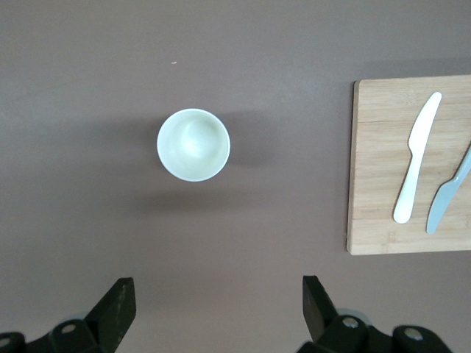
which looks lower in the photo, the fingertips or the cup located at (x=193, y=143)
The fingertips
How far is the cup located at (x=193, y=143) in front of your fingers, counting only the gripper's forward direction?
8.7 inches
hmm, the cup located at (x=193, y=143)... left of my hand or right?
Left
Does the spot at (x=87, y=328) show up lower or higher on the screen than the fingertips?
Lower
